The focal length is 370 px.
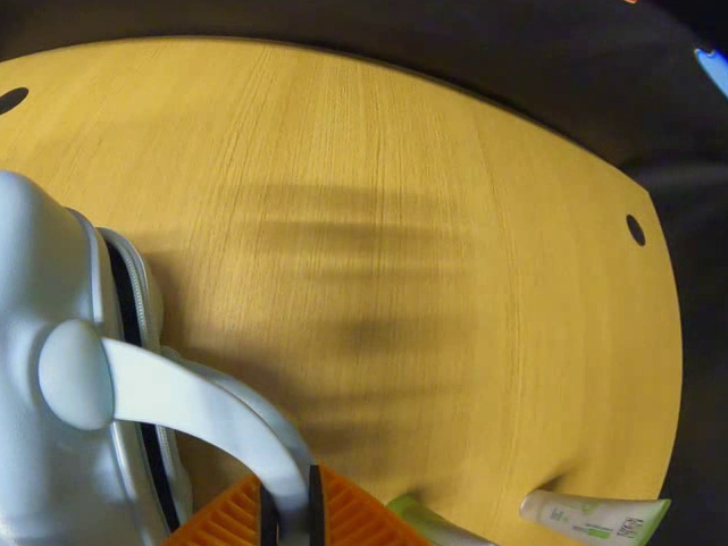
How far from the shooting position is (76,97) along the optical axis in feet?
0.745

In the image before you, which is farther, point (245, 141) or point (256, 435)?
point (245, 141)

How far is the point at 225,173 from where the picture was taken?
0.239 meters

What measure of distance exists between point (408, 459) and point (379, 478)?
24mm

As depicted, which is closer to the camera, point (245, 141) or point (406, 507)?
point (406, 507)

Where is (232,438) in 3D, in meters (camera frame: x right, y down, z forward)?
(-0.037, 0.054, 0.089)

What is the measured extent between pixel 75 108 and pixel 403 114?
0.306 m

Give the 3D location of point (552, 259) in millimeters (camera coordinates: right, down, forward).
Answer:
(182, -21, 317)

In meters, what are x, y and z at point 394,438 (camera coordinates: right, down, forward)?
(0.024, 0.120, 0.213)

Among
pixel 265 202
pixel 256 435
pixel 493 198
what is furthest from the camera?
pixel 493 198

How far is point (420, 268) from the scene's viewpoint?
26.0cm

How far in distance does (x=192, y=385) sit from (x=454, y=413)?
19.8 cm

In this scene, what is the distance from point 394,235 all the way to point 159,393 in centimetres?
20.7

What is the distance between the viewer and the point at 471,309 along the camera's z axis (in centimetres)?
26.4

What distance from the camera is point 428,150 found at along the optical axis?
0.310 metres

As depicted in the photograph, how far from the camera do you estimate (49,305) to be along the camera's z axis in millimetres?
72

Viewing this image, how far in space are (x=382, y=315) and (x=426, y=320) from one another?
0.033m

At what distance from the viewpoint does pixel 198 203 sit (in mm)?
225

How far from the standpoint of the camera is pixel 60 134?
209 mm

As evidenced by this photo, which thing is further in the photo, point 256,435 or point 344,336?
point 344,336

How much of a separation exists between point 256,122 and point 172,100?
0.082m

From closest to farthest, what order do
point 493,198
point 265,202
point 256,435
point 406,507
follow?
1. point 256,435
2. point 406,507
3. point 265,202
4. point 493,198

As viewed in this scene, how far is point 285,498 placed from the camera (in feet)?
0.294
